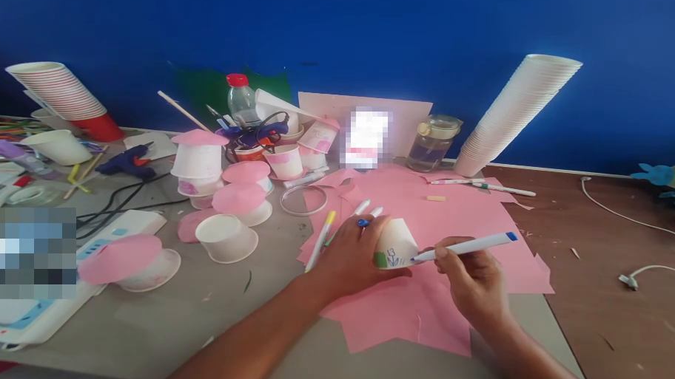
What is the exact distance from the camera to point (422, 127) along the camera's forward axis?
406 mm

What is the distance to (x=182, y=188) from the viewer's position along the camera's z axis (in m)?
0.39

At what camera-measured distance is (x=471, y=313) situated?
24.6 centimetres

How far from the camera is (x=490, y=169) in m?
0.53

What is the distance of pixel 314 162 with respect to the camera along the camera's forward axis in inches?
19.10

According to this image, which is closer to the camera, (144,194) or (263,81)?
(263,81)

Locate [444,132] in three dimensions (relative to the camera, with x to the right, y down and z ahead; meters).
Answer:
(0.192, -0.136, 0.396)

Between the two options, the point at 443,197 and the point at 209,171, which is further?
the point at 443,197

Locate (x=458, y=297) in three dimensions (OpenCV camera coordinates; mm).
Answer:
(119, 138, 248)

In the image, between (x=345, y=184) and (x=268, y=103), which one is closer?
(x=268, y=103)

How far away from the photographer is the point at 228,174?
40.3 centimetres

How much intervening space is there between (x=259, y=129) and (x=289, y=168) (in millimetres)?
108

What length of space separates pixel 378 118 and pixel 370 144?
0.07 metres

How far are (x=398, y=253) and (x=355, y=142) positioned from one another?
0.28 m

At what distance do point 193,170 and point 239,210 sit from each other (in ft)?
0.34

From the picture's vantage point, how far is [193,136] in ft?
1.13

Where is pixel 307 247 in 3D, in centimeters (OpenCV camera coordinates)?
(-4.5, 11.5, 38.4)

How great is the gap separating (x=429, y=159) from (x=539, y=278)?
11.63 inches

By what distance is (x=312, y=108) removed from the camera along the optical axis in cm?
45.0

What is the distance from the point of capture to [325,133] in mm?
449

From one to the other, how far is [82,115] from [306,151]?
481 millimetres
